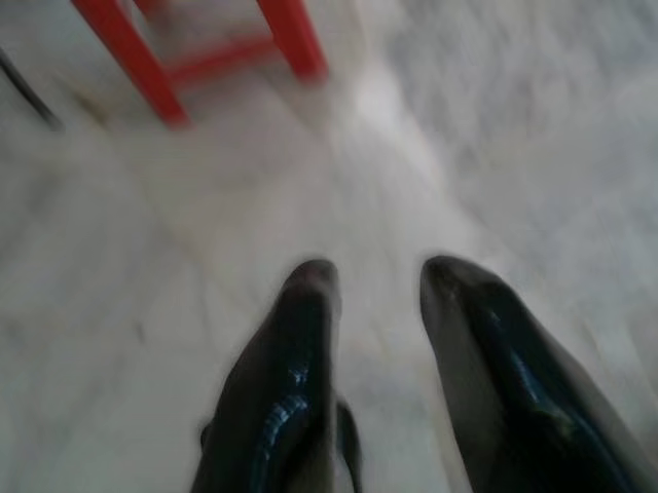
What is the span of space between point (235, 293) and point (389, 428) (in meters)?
0.37

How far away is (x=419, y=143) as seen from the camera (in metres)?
0.81

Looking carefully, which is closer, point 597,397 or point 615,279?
point 597,397

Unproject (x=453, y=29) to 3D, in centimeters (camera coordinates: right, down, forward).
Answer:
(26.4, -42.7, 84.1)

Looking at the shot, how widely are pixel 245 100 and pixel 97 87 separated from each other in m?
0.34

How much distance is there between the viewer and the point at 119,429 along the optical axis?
0.81 meters

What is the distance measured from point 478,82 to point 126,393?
3.018ft

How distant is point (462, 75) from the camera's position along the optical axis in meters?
0.82

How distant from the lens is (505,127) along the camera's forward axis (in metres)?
0.79

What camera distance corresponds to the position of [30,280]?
87.1cm

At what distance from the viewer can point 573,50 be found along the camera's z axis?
0.82 meters

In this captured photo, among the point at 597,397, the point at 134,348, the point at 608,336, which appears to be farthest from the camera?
the point at 134,348

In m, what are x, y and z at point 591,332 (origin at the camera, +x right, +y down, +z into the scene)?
(0.452, 0.155, 0.697)

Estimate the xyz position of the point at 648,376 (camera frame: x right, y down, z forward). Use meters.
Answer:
(0.531, 0.223, 0.676)

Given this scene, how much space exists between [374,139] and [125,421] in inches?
28.97

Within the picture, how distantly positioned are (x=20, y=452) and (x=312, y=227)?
0.73 m

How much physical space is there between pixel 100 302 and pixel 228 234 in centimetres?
29.5

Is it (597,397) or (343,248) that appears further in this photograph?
(343,248)

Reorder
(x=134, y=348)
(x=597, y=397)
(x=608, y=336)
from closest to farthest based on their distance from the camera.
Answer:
(x=597, y=397), (x=608, y=336), (x=134, y=348)

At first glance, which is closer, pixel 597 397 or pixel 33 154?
pixel 597 397

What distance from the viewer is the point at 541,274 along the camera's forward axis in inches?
28.60

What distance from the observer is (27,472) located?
0.83m

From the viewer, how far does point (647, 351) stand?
0.68 m
